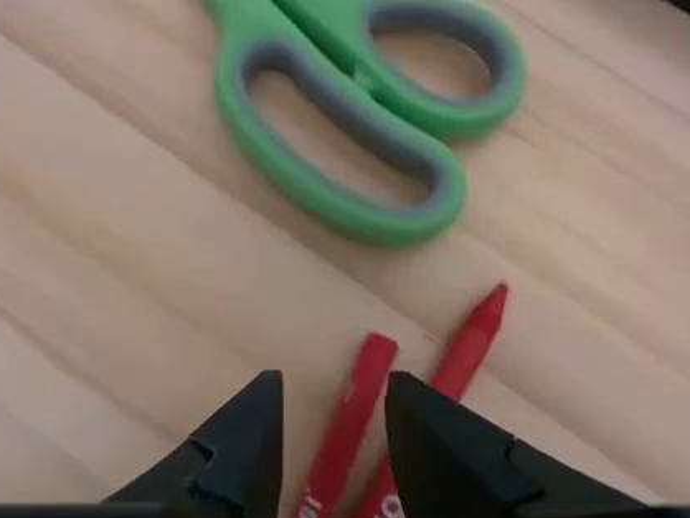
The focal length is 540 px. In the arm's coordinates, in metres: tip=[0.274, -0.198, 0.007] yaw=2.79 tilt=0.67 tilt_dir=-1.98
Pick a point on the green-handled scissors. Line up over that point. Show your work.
Green-handled scissors: pixel (302, 38)
Spot straight below the gripper: (333, 401)
Offset right in the picture: about -0.007 m
Offset up in the picture: about 0.095 m
Picture right, in the arm's axes = (cos(yaw), sin(yaw)) = (cos(2.79), sin(2.79)) = (-0.939, 0.344)
Picture up, in the arm's axes = (-sin(yaw), cos(yaw)) = (-0.344, -0.939)
Move = offset right * picture right + offset up * picture up = -0.007 * (-0.939, 0.344) + 0.095 * (-0.344, -0.939) = (-0.026, -0.092) m
New position = tip + move = (0.274, -0.198) + (-0.026, -0.092) = (0.248, -0.290) m
Length of the move = sqrt((-0.026)^2 + (-0.092)^2) = 0.096 m
Lined up before the move (within 0.02 m)? 0.096 >= 0.02, so no
